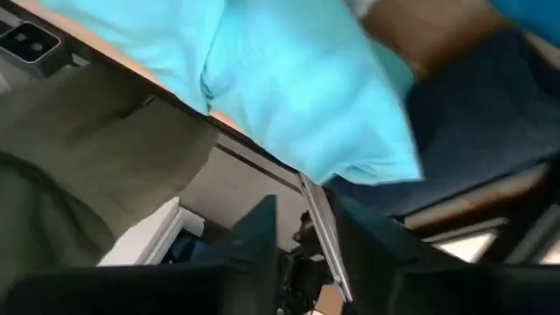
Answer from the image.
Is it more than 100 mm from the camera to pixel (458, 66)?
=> yep
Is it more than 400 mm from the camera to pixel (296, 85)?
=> nope
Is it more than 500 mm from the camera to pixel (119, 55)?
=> nope
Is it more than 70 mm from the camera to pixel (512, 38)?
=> yep
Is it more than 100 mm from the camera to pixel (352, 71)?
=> yep
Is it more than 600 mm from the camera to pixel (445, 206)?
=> nope
